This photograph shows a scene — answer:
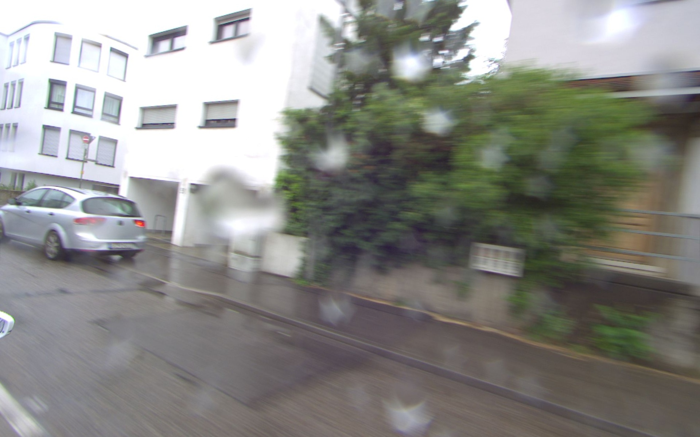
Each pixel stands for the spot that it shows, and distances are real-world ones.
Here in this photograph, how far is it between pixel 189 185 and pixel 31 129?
18.1 m

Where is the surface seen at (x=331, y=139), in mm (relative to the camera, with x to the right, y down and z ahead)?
(-450, -1957, 8217)

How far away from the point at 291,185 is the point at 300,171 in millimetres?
2760

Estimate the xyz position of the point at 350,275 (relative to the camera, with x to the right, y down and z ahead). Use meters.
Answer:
(-0.01, 0.98, 7.71)

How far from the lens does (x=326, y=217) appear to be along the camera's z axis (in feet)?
23.6

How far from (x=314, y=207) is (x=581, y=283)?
17.1ft

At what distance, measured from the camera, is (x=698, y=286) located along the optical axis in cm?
490

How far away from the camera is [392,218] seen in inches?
270

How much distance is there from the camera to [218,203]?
13.6 meters

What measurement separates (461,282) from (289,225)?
4184 millimetres

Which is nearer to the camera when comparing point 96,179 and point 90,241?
point 90,241

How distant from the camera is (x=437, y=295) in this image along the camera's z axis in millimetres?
6762

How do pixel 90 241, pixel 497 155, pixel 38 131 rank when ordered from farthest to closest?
1. pixel 38 131
2. pixel 90 241
3. pixel 497 155

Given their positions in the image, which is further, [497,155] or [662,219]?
[662,219]

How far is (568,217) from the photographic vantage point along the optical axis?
513cm

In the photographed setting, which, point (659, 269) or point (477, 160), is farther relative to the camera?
point (659, 269)

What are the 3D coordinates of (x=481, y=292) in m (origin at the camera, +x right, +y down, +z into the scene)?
(2.30, 1.10, 6.36)

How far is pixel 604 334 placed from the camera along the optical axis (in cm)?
509

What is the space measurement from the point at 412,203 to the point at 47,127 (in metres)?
26.1

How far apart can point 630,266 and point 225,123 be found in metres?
11.5

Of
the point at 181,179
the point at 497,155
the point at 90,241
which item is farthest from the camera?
the point at 181,179

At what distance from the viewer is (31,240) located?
26.4 ft

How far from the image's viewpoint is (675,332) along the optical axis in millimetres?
4994
